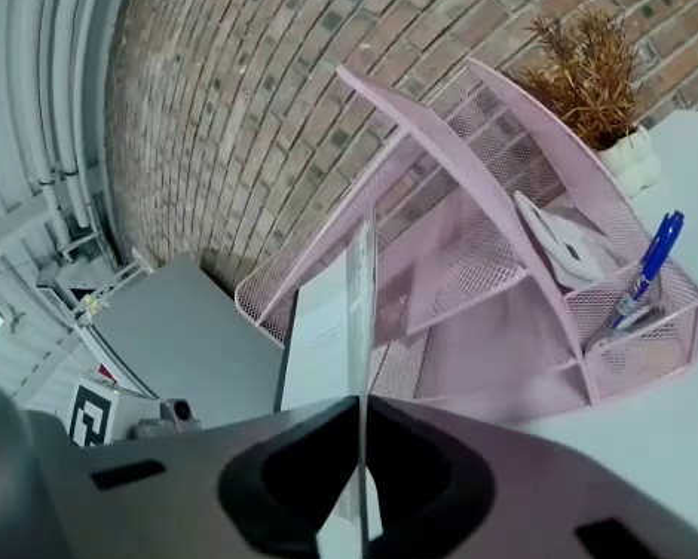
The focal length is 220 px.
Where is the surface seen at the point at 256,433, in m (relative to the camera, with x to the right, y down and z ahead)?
(-0.033, 0.053, 0.066)

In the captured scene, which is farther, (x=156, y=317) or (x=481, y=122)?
(x=156, y=317)

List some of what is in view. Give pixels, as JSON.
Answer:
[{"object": "notebook", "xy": [330, 309]}, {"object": "pink desk organizer", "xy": [483, 229]}]

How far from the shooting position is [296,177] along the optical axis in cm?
55.8

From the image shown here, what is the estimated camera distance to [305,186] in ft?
1.85

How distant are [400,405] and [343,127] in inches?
20.72

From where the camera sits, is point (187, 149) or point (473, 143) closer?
point (473, 143)

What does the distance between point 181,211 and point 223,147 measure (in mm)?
445

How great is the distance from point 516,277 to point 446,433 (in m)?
0.07

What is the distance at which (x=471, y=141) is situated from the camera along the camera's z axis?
1.183ft

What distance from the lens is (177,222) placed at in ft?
2.95

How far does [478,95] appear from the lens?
307 mm

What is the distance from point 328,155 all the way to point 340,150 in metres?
0.03

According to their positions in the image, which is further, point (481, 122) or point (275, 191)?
point (275, 191)

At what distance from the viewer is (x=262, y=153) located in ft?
1.81

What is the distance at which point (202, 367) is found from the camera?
0.72 m

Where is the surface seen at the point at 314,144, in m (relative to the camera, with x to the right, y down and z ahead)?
(-0.085, -0.319, 0.489)

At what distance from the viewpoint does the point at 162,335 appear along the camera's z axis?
0.68 m
